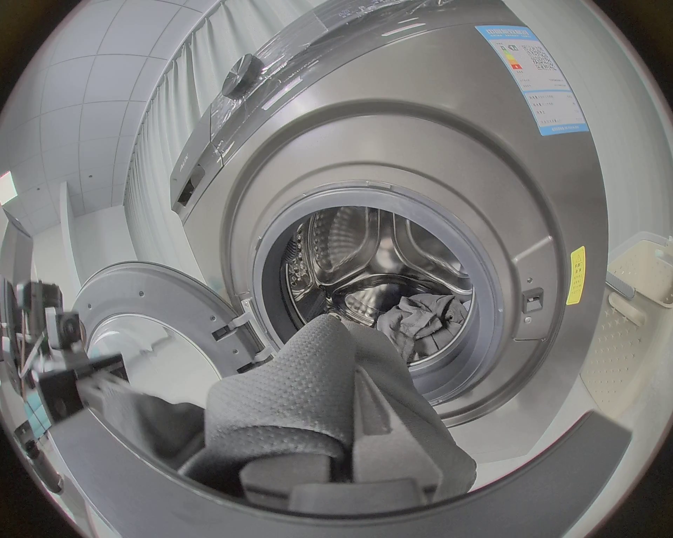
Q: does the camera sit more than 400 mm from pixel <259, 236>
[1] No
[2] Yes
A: 1
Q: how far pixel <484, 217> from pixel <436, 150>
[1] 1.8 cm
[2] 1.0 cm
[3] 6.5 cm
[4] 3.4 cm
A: 3
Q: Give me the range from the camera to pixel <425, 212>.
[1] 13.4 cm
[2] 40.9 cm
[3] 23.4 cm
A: 1
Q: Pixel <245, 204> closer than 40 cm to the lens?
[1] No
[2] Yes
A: 2
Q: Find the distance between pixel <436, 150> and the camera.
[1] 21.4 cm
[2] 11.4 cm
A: 2
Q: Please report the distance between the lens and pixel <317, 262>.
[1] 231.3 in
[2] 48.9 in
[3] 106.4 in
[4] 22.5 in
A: 4
